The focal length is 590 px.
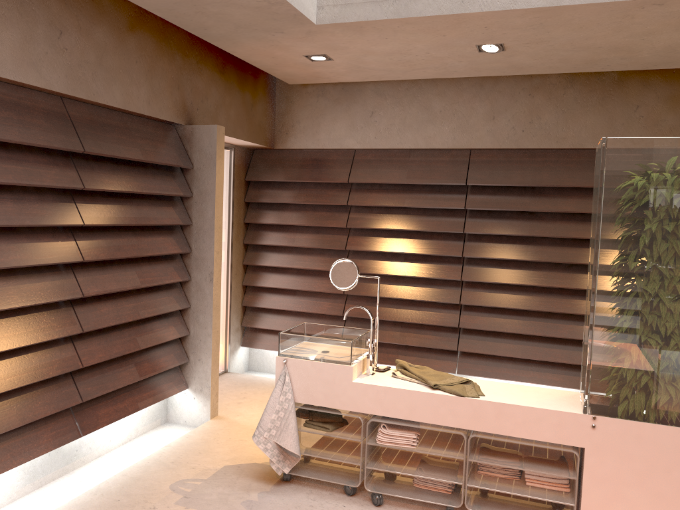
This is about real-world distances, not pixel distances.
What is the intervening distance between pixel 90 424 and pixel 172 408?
0.94 m

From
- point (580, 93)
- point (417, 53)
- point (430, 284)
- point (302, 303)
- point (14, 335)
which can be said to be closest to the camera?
point (14, 335)

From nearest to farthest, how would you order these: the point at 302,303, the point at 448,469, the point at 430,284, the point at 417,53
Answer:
the point at 448,469, the point at 417,53, the point at 430,284, the point at 302,303

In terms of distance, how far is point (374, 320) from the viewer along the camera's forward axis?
16.5 feet

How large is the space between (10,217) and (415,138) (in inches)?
122

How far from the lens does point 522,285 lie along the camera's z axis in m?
4.61

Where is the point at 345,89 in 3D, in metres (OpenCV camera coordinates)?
(0.05, -1.40, 5.00)

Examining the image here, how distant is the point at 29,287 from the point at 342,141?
2904mm

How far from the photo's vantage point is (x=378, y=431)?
9.55 feet

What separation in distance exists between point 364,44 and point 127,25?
55.2 inches

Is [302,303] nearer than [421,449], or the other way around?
[421,449]

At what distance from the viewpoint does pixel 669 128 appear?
4197mm

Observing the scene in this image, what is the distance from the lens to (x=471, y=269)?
469 cm

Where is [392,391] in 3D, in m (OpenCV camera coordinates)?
(0.26, 0.67, 2.88)

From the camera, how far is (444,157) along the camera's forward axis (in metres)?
4.79

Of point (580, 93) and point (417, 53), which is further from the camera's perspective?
point (580, 93)

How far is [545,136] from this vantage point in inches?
176

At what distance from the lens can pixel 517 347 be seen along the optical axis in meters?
4.59

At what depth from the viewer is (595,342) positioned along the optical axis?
255 cm

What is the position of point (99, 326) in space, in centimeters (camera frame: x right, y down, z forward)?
(-132, 39, 323)

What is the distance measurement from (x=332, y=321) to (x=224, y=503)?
7.83ft

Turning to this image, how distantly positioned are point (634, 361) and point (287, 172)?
3.39 m
